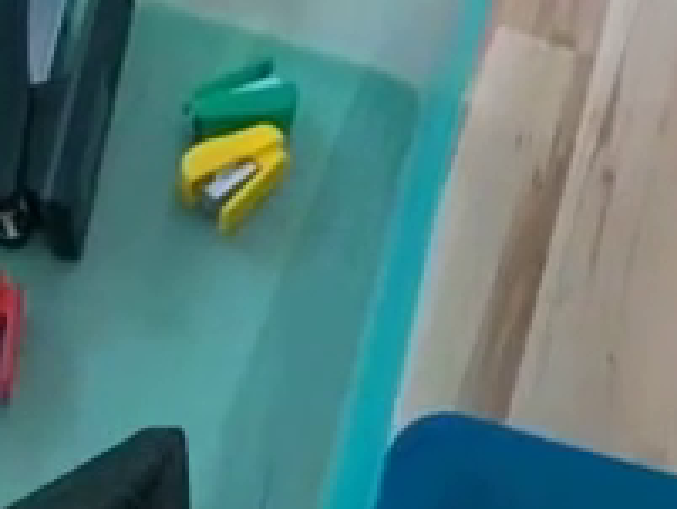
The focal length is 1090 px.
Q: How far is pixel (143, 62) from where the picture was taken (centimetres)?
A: 42.2
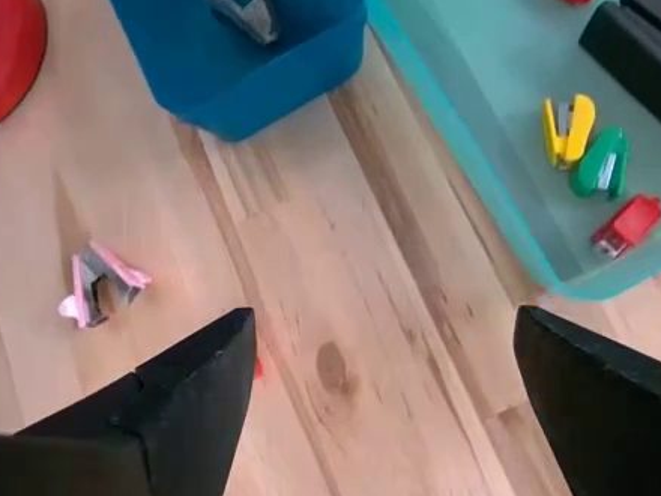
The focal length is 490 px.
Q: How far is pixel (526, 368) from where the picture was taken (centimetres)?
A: 10.0
